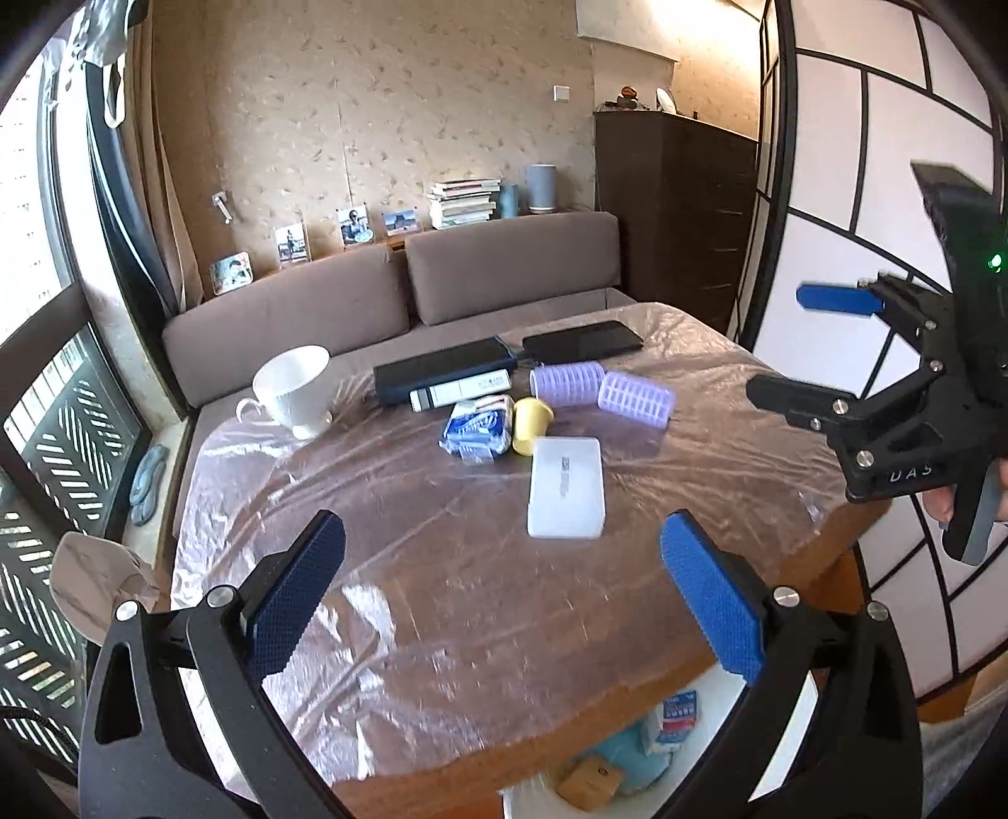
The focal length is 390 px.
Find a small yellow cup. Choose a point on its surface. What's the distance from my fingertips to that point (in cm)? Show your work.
Where the fingertips would meet: pixel (497, 514), depth ≈ 13.1 cm
Small yellow cup: pixel (531, 421), depth ≈ 31.1 cm
Ahead = object depth - fingertip depth = 31.1 - 13.1 = 18.0 cm
Right of the fingertips ≈ 2.7 cm
Down from the fingertips ≈ -2.9 cm
Straight-line distance = √(ahead² + right² + down²) = √(18.0² + 2.7² + (-2.9)²) = 18.4 cm
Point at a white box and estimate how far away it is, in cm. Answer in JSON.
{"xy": [462, 390], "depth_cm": 34.0}
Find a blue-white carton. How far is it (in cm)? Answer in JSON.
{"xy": [678, 719], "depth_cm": 15.0}
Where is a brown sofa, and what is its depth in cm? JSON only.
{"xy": [391, 303], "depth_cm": 130.0}
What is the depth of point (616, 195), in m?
1.508
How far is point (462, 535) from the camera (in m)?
0.264
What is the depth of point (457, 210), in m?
1.369
